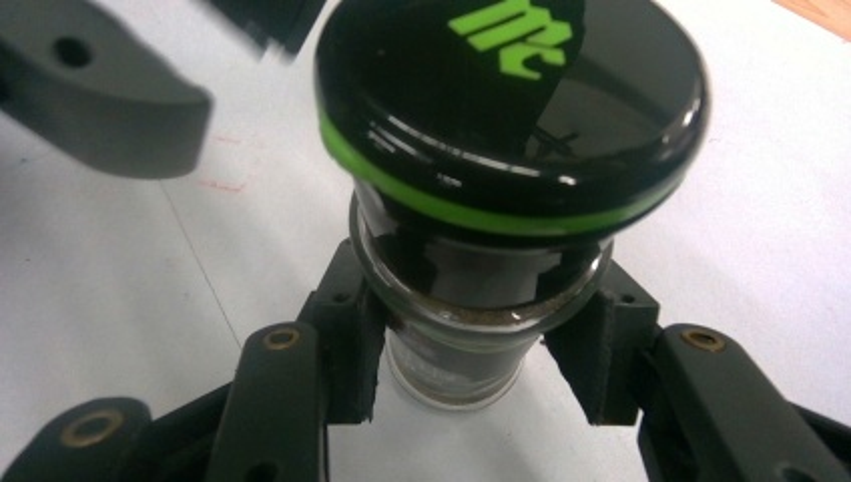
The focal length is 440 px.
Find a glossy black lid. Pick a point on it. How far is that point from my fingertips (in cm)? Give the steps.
Where the fingertips would meet: pixel (458, 274), depth: about 11.2 cm
Glossy black lid: pixel (514, 107), depth: about 3.6 cm
Ahead = object depth - fingertip depth = 3.6 - 11.2 = -7.6 cm
Right of the fingertips: about -0.2 cm
Down from the fingertips: about -1.9 cm
Total distance = sqrt(ahead^2 + right^2 + down^2) = sqrt((-7.6)^2 + (-0.2)^2 + (-1.9)^2) = 7.8 cm
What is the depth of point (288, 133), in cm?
18.1
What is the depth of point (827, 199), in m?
0.162
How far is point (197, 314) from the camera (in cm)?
14.3
